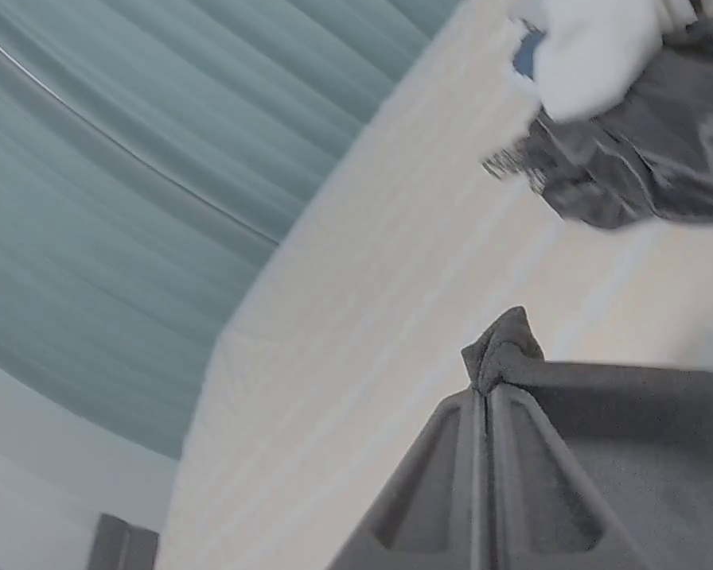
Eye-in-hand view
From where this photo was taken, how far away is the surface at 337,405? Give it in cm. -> It's 47.3 cm away.
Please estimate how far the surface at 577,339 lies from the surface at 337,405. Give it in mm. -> Estimated: 306 mm.
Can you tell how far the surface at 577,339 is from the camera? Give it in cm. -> 22.5 cm from the camera.
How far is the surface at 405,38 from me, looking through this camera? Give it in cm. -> Roughly 129.5 cm.
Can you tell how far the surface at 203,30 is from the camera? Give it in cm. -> The surface at 203,30 sits about 127.1 cm away.
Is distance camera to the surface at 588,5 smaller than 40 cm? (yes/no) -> yes
